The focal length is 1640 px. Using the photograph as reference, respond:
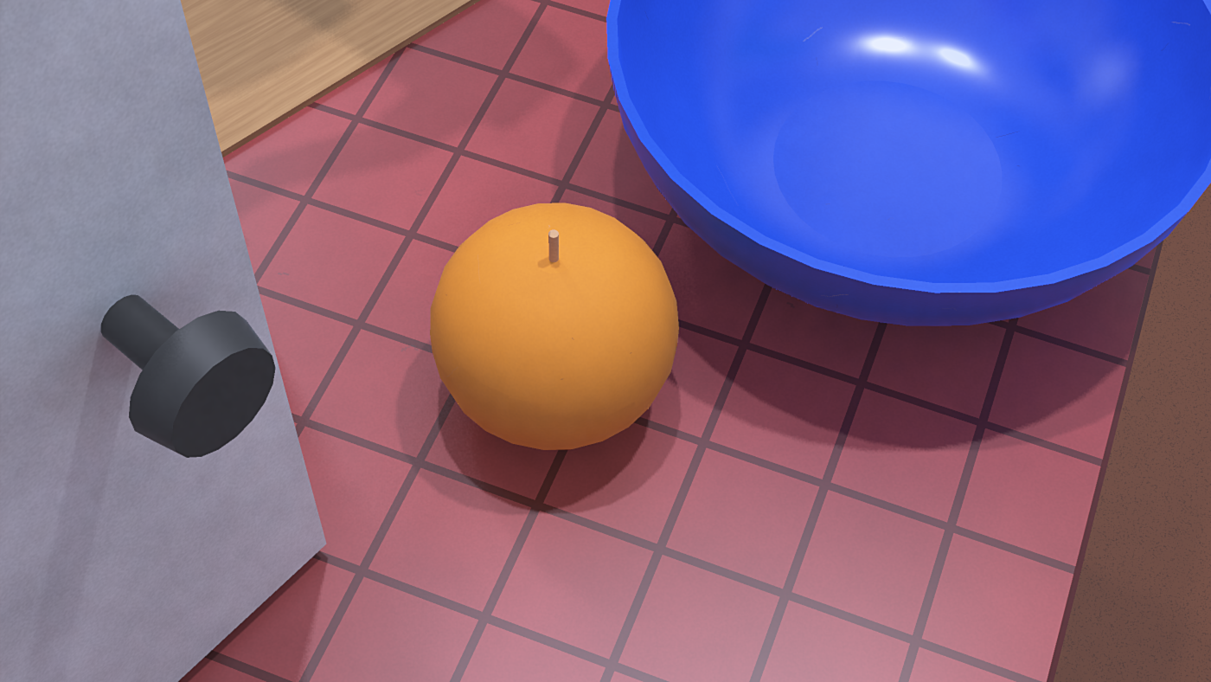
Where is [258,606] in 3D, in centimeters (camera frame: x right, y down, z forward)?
(-8.8, 6.8, 41.6)

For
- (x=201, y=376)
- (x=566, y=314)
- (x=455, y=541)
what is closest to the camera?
(x=201, y=376)

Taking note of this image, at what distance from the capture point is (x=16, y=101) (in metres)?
0.250

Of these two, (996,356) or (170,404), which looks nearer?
(170,404)

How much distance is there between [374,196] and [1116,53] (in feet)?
0.757

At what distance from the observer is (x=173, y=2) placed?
26.4 cm

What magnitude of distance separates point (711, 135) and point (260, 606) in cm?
19.5

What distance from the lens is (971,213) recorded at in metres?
0.495

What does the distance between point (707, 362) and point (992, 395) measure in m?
0.081

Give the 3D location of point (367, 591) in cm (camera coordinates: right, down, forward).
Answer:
(-6.2, 6.5, 42.6)

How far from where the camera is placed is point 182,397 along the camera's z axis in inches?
11.07

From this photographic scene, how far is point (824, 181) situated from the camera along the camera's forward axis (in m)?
0.501

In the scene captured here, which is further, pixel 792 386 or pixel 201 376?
pixel 792 386

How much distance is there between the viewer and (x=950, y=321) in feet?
1.407

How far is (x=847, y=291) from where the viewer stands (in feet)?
1.371

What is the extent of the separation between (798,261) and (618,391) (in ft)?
0.184

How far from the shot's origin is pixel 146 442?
332 millimetres

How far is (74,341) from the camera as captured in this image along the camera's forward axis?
0.295 metres

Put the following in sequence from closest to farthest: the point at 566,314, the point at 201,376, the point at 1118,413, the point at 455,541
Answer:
the point at 201,376 < the point at 566,314 < the point at 455,541 < the point at 1118,413

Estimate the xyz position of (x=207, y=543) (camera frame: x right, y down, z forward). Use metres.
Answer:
(-0.092, 0.047, 0.377)

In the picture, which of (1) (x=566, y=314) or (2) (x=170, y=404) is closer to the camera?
(2) (x=170, y=404)

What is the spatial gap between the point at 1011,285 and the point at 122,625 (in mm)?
229

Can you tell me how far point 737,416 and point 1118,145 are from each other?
0.475 feet
